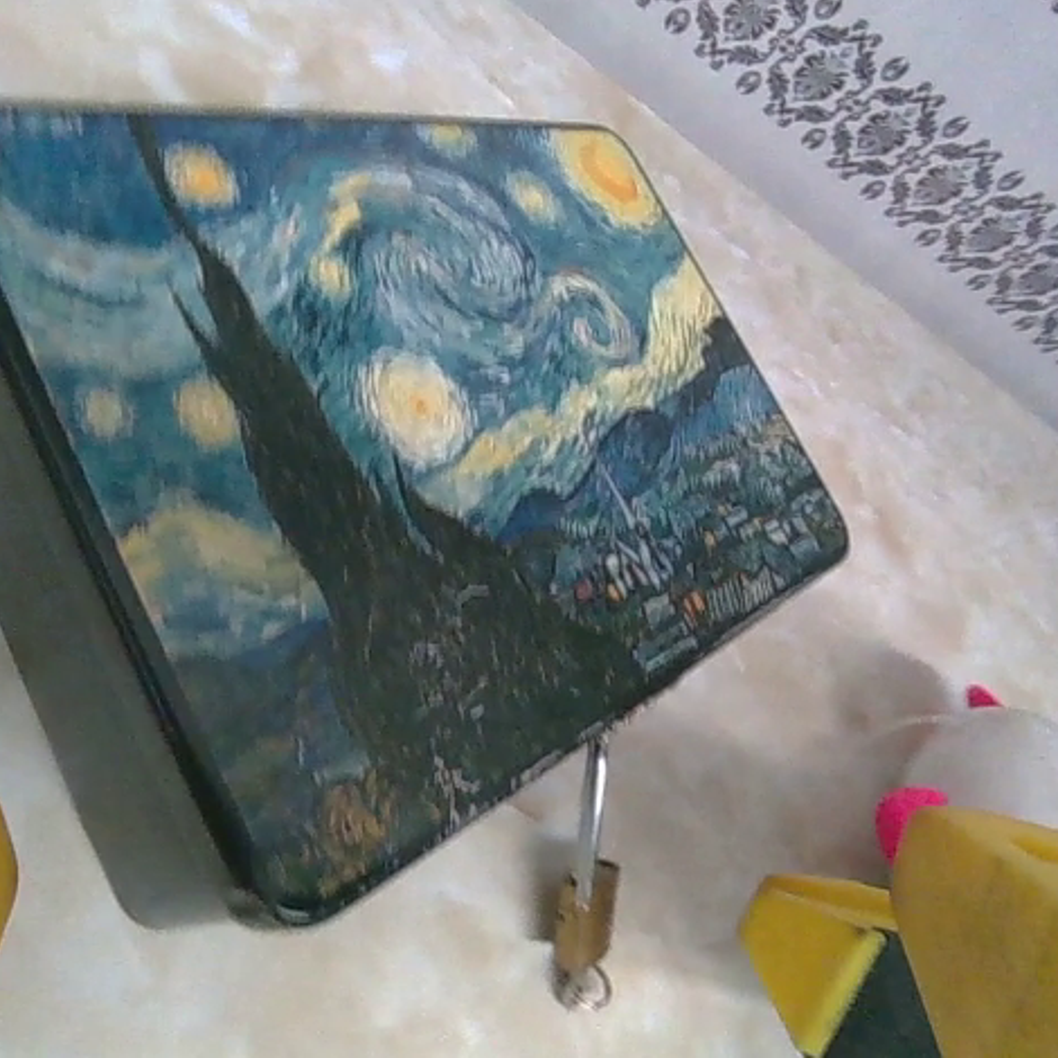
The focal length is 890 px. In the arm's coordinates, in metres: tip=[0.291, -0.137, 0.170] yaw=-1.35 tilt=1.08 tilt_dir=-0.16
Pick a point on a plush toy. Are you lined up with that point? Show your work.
Plush toy: at (998, 759)
Spot straight below the gripper: (65, 933)
Offset right in the image ≈ 0.329 m
Offset up in the image ≈ 0.076 m
Image right, in the arm's axes = (cos(yaw), sin(yaw)) = (cos(-1.35), sin(-1.35)) = (0.219, -0.976)
Image up, in the arm's axes = (-sin(yaw), cos(yaw)) = (0.976, 0.219)
Move = offset right * image right + offset up * image up = 0.329 * (0.219, -0.976) + 0.076 * (0.976, 0.219) = (0.146, -0.304) m
New position = tip + move = (0.291, -0.137) + (0.146, -0.304) = (0.437, -0.441) m
Length of the move = sqrt(0.146^2 + (-0.304)^2) = 0.337 m
Lined up (within 0.02 m)? 0.337 >= 0.02, so no
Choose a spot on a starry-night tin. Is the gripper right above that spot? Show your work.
Starry-night tin: at (363, 449)
Spot straight below the gripper: (65, 933)
Offset right in the image ≈ 0.023 m
Offset up in the image ≈ 0.097 m
Image right, in the arm's axes = (cos(yaw), sin(yaw)) = (cos(-1.35), sin(-1.35)) = (0.219, -0.976)
Image up, in the arm's axes = (-sin(yaw), cos(yaw)) = (0.976, 0.219)
Move = offset right * image right + offset up * image up = 0.023 * (0.219, -0.976) + 0.097 * (0.976, 0.219) = (0.100, -0.001) m
New position = tip + move = (0.291, -0.137) + (0.100, -0.001) = (0.391, -0.138) m
Length of the move = sqrt(0.100^2 + (-0.001)^2) = 0.100 m
Lined up (within 0.02 m)? 0.100 >= 0.02, so no
